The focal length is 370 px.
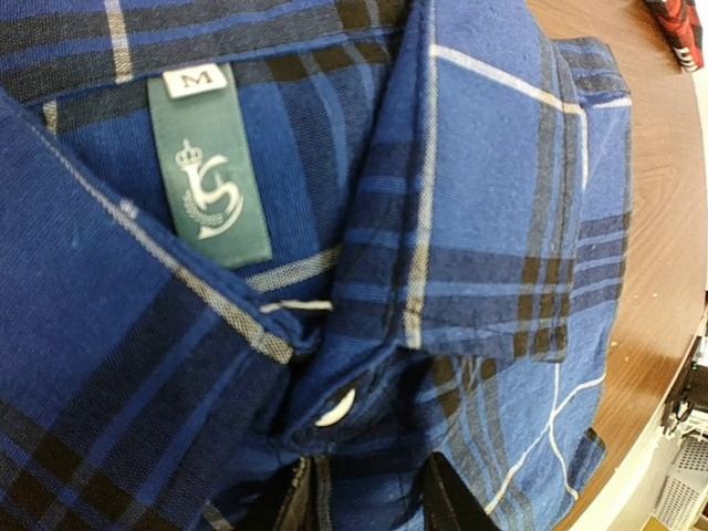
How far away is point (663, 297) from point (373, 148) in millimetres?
366

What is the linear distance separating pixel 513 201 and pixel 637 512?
0.734 meters

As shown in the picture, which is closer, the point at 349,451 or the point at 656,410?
the point at 349,451

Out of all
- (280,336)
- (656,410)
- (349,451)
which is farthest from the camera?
(656,410)

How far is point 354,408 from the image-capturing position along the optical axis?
0.258 ft

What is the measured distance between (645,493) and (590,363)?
0.593m

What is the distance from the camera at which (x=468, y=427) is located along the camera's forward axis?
10.1 centimetres

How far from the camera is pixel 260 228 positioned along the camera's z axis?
0.203 ft

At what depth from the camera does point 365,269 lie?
65 mm

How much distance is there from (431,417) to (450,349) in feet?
0.087

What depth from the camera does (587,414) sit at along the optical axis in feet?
0.505

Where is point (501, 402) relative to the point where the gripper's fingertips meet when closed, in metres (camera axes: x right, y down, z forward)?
(0.044, -0.012, 0.017)

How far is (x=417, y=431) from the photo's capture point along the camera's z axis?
88mm

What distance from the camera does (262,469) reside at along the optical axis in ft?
0.242

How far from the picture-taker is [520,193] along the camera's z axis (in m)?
0.078

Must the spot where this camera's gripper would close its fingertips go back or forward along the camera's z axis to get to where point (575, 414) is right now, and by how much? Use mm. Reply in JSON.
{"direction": "forward", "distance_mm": 54}

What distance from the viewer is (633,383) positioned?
263mm

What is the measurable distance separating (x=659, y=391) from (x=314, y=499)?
45.4 centimetres

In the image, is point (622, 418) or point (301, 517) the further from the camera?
point (622, 418)

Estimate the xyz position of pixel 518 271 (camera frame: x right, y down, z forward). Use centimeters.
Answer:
(3.6, -0.1, 8.0)

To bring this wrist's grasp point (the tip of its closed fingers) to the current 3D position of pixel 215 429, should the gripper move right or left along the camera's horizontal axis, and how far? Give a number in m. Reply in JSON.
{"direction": "left", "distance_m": 0.027}

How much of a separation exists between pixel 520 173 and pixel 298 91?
0.051 meters

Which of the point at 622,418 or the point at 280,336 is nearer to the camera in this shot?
the point at 280,336

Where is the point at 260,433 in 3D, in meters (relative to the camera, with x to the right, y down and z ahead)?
(-0.021, 0.032, 0.071)

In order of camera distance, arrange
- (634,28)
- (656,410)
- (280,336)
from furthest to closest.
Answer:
(656,410), (634,28), (280,336)

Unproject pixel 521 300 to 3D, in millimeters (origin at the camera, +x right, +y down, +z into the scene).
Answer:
(37, 6, 83)

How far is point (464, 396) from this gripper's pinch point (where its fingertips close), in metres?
0.033
